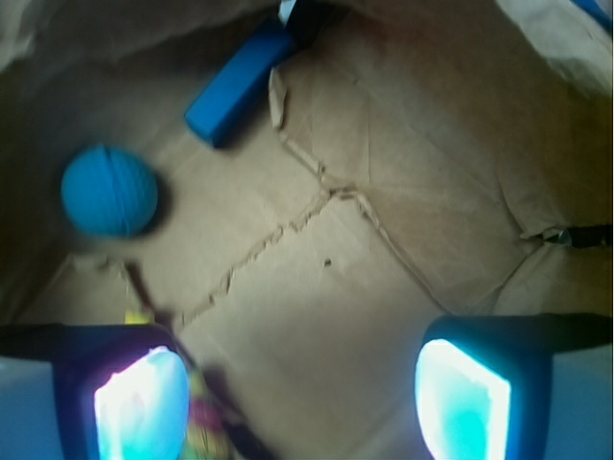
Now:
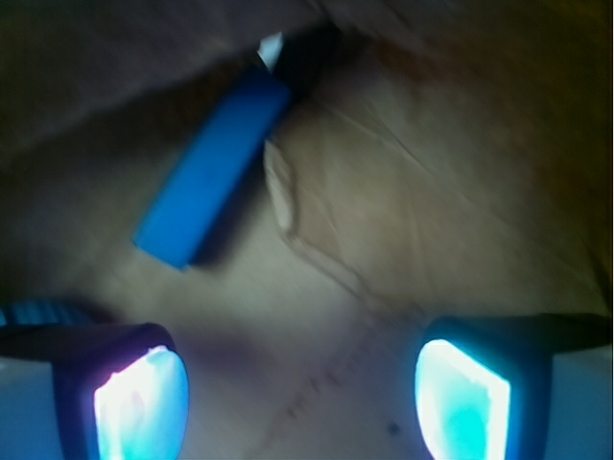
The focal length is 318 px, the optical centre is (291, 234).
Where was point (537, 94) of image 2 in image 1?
[454, 50]
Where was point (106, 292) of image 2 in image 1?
[159, 159]
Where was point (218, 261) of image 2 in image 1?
[233, 147]
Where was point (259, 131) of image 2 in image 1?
[267, 60]
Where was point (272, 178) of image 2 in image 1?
[272, 91]
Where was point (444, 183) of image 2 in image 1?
[395, 114]
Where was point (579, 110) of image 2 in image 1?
[479, 60]
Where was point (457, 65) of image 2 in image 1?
[407, 29]
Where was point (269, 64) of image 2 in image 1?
[283, 20]
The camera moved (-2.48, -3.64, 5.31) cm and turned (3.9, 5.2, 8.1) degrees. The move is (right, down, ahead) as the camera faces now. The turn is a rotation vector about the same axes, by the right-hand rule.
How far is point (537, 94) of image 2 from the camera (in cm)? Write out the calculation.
Match in image 1: (454, 50)
Lens distortion: too large to triangulate
Depth ≈ 8.4 cm
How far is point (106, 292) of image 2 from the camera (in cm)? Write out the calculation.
Match in image 1: (159, 159)
Lens distortion: small
Corrected for the turn = (159, 159) rotated by (-3.9, -5.2, -8.1) degrees = (117, 201)
Disparity in y = 201 − 292 = -91 px
Pixels from centre = 201 − 234 = -33 px
Depth = (focal length × move down − pixels from centre × move ahead) ÷ disparity = (318 × (-3.64) − (-33) × 5.31) ÷ (-91) = (-1157.52 − (-175.23)) ÷ (-91) = -982.29 ÷ (-91) = 10.8 cm
